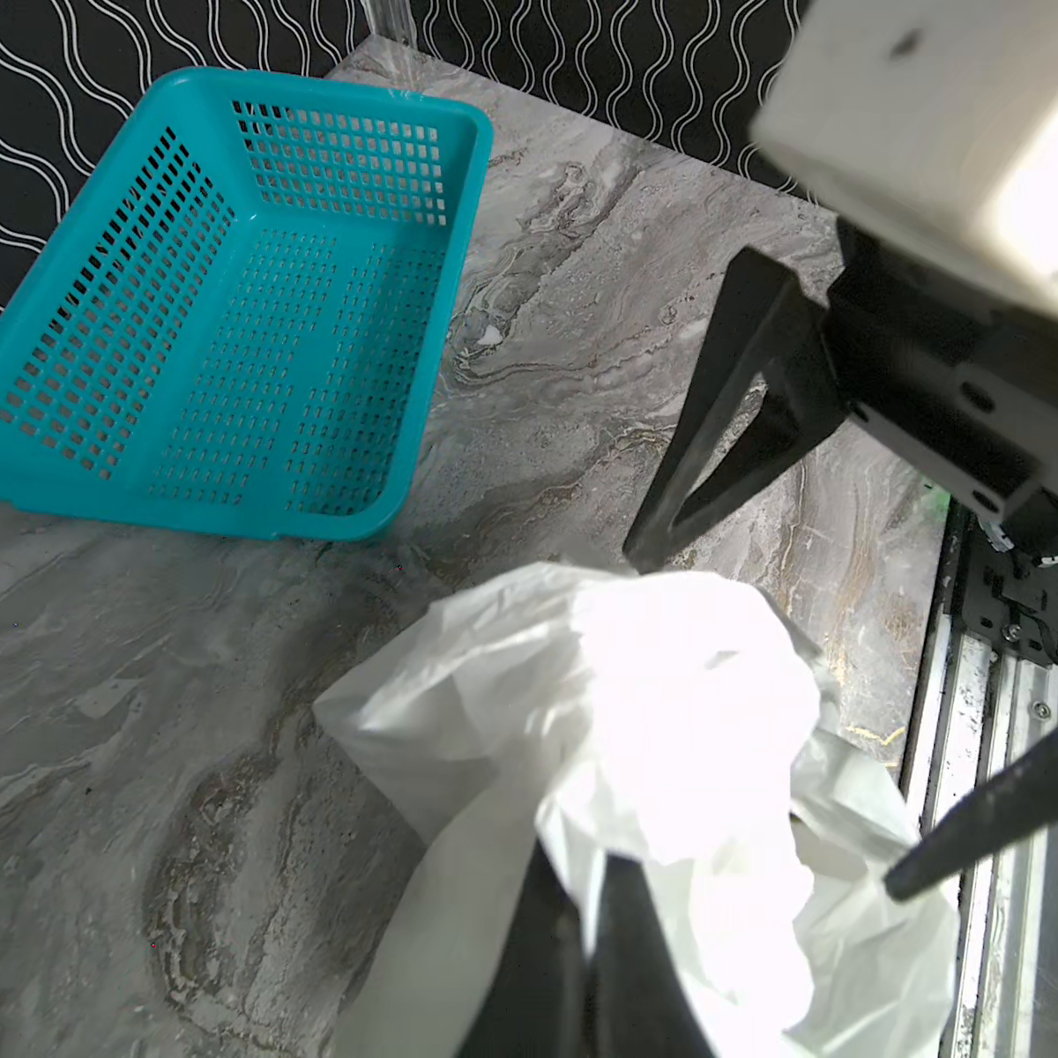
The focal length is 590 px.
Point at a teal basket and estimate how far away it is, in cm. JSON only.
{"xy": [218, 302], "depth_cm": 49.4}
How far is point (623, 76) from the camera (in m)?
0.632
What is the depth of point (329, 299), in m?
0.505
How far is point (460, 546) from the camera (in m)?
0.426
